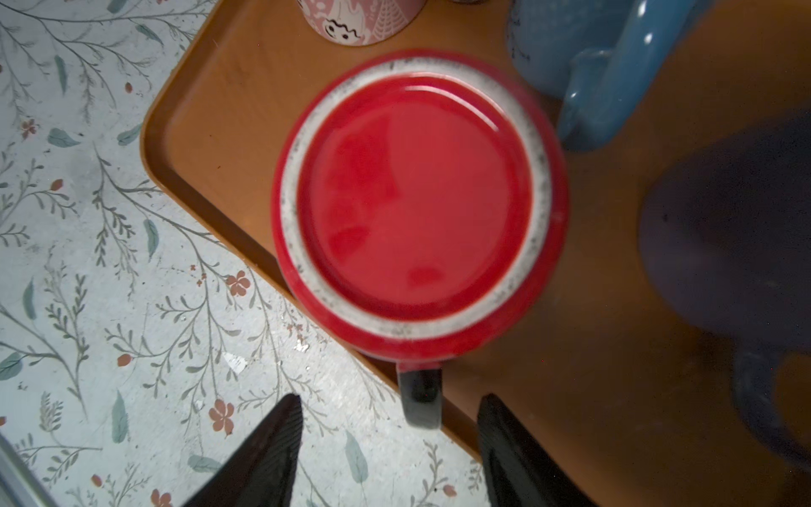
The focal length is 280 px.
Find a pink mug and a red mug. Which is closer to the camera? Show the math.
Pink mug: pixel (350, 22), depth ≈ 15.7 cm
Red mug: pixel (420, 203), depth ≈ 7.5 cm
Depths: 7.5 < 15.7
Closer: red mug
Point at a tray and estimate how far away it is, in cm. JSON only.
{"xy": [606, 375], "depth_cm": 13.7}
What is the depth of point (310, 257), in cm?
7.5
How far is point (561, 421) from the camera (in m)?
0.14
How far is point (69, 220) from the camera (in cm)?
20.2
